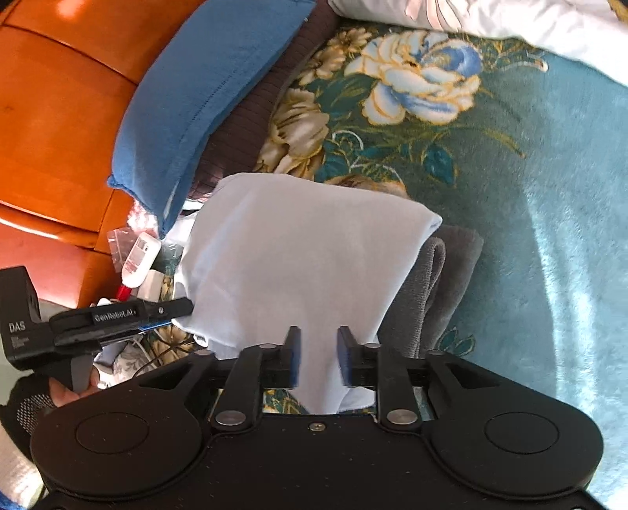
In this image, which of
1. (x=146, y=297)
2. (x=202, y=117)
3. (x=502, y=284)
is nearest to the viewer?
(x=502, y=284)

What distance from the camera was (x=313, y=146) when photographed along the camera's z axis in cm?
36.3

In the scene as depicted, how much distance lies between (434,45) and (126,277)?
1.962ft

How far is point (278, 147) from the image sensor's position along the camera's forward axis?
1.263ft

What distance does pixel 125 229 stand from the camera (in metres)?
0.430

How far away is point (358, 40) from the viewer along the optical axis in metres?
0.363

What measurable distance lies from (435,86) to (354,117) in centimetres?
11.6

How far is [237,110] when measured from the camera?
0.339 m

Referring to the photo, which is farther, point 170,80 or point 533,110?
point 170,80

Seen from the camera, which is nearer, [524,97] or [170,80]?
[524,97]

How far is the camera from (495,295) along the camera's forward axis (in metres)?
0.238

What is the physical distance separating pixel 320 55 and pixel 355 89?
116mm

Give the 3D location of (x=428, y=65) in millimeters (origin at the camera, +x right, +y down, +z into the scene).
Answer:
(146, -268, 309)

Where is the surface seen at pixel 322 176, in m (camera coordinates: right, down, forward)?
(0.004, -0.108, 0.350)

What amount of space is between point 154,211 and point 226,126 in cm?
14.2

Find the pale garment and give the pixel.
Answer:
[298, 251]

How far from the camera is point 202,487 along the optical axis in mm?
36

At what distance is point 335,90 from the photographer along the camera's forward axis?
14.35 inches
